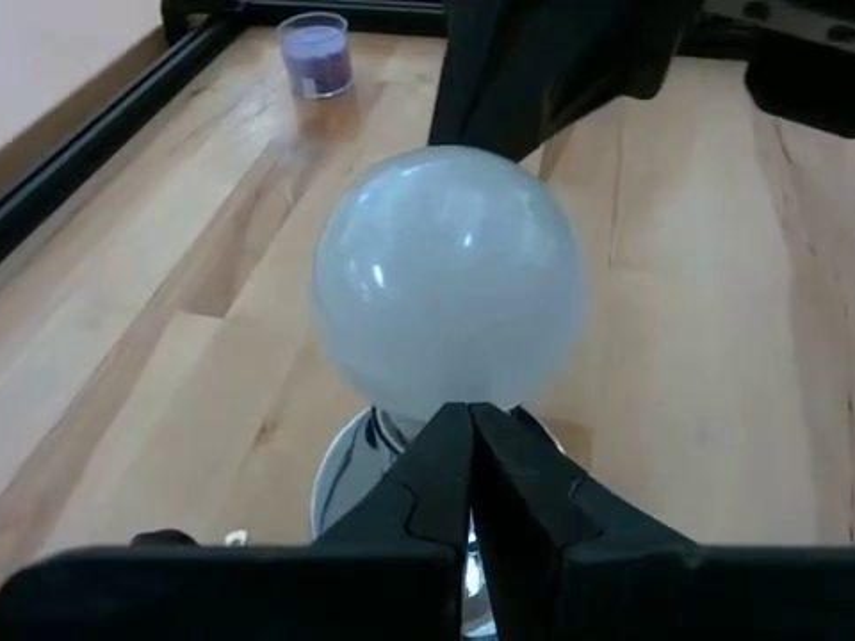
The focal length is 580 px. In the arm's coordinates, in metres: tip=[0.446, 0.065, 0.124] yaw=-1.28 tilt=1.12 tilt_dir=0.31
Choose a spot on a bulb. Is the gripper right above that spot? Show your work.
Bulb: at (449, 283)
Spot straight below the gripper: (459, 628)
Offset right in the picture ≈ -0.003 m
Offset up in the picture ≈ 0.025 m
Picture right, in the arm's axes = (cos(yaw), sin(yaw)) = (cos(-1.28), sin(-1.28)) = (0.287, -0.958)
Picture up, in the arm's axes = (-sin(yaw), cos(yaw)) = (0.958, 0.287)
Move = offset right * picture right + offset up * picture up = -0.003 * (0.287, -0.958) + 0.025 * (0.958, 0.287) = (0.023, 0.010) m
Target = tip + move = (0.446, 0.065) + (0.023, 0.010) = (0.469, 0.075) m
Distance to move = sqrt(0.023^2 + 0.010^2) = 0.025 m
Lined up (within 0.02 m)? 0.025 >= 0.02, so no
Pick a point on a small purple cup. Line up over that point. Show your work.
Small purple cup: at (314, 32)
Spot straight below the gripper: (459, 628)
Offset right in the picture ≈ -0.087 m
Offset up in the picture ≈ 0.385 m
Picture right, in the arm's axes = (cos(yaw), sin(yaw)) = (cos(-1.28), sin(-1.28)) = (0.287, -0.958)
Picture up, in the arm's axes = (-sin(yaw), cos(yaw)) = (0.958, 0.287)
Move = offset right * picture right + offset up * picture up = -0.087 * (0.287, -0.958) + 0.385 * (0.958, 0.287) = (0.344, 0.194) m
Target = tip + move = (0.446, 0.065) + (0.344, 0.194) = (0.790, 0.259) m
Distance to move = sqrt(0.344^2 + 0.194^2) = 0.395 m
Lined up to begin with (within 0.02 m)? 0.395 >= 0.02, so no
